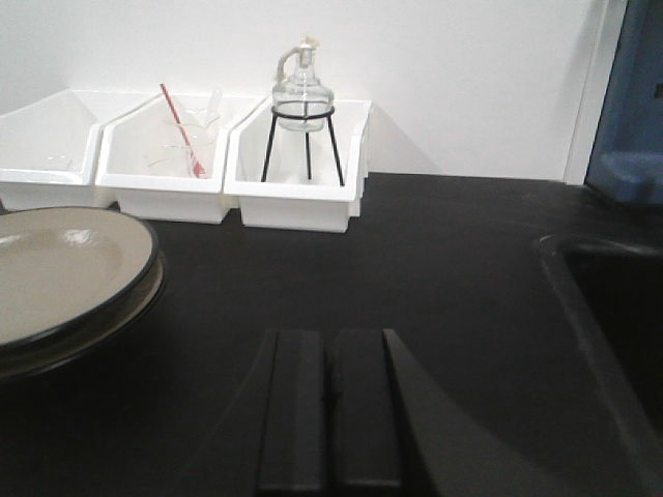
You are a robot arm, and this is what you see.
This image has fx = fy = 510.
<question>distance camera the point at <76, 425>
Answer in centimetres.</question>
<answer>36.7 centimetres</answer>
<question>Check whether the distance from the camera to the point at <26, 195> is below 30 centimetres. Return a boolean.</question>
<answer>False</answer>
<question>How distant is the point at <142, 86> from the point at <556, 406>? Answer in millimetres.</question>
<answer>713 millimetres</answer>
